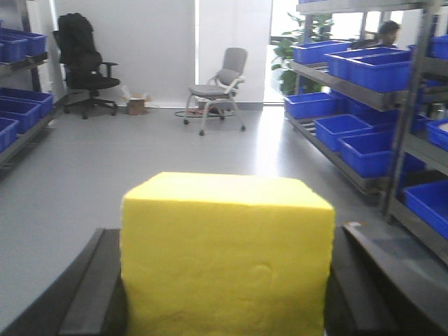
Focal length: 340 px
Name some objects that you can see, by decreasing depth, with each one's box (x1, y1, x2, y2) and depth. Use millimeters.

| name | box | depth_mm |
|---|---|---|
| blue plastic bin | [284, 92, 339, 119] | 3506 |
| blue plastic bin | [0, 88, 53, 118] | 3110 |
| blue plastic bin | [3, 28, 47, 55] | 2985 |
| blue plastic bin | [314, 114, 373, 151] | 2947 |
| blue plastic bin | [0, 99, 39, 134] | 2811 |
| gray metal shelf | [0, 111, 55, 166] | 2660 |
| blue plastic bin | [0, 34, 27, 62] | 2580 |
| blue plastic bin | [325, 47, 399, 80] | 2574 |
| blue plastic bin | [0, 118, 19, 153] | 2375 |
| gray metal shelf | [285, 111, 387, 195] | 2229 |
| blue plastic bin | [340, 132, 425, 178] | 2207 |
| blue plastic bin | [347, 51, 411, 92] | 2123 |
| gray metal shelf | [290, 62, 407, 111] | 2094 |
| blue plastic bin | [404, 180, 448, 239] | 2006 |
| gray metal shelf | [390, 199, 448, 265] | 1830 |
| blue plastic bin | [432, 35, 448, 60] | 1785 |

